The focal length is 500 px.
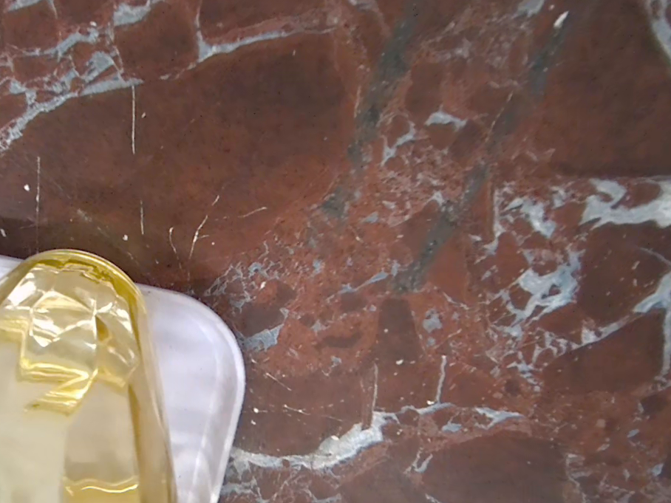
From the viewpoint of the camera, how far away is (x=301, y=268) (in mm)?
205

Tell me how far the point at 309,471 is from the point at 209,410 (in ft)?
0.186

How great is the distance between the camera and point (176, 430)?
19.2 centimetres

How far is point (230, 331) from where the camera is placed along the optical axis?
0.654 feet

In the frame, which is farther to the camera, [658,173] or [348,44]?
[658,173]

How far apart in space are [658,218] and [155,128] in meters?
0.203

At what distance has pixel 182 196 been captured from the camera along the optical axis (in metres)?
0.183

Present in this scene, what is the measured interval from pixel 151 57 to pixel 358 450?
17.4 cm

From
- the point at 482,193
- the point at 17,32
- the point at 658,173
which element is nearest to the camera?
the point at 17,32

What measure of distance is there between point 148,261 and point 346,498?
136 mm

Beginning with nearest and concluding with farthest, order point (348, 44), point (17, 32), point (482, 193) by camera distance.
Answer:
point (17, 32) < point (348, 44) < point (482, 193)

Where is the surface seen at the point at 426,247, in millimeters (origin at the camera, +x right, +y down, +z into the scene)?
(32, -1, 221)

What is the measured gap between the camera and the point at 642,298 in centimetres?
25.8

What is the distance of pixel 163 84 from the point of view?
0.174 meters

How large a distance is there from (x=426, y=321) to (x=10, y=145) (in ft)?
0.580

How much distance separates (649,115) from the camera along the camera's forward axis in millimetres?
240

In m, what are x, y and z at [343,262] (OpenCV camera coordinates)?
(0.001, 0.005, 0.210)

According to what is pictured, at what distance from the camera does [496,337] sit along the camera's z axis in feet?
0.786

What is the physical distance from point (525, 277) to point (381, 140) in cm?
8.2

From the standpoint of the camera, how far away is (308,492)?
0.226m

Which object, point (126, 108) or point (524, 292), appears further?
point (524, 292)

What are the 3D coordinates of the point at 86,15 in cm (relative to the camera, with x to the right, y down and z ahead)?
(-8.5, -7.7, 16.1)

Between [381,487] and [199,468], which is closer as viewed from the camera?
[199,468]
